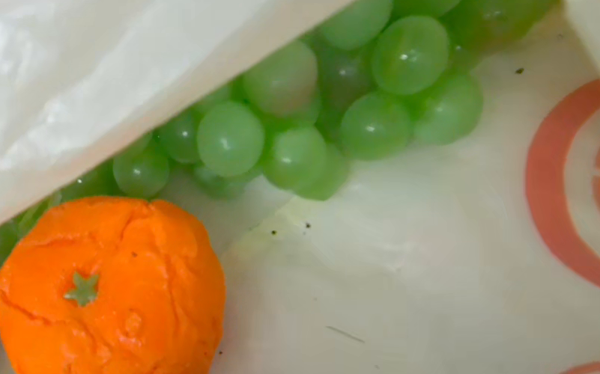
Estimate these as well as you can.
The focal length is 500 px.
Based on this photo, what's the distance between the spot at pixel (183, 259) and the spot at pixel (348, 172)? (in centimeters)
That's roughly 7.1 centimeters.

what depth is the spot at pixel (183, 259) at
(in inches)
Around 5.1 inches.

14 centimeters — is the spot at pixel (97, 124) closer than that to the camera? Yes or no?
yes

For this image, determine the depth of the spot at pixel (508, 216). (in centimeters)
That's 17.6 centimeters.

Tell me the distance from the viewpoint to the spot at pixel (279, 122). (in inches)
The spot at pixel (279, 122) sits about 6.1 inches away.

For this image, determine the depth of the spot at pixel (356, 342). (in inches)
It's roughly 6.4 inches from the lens.

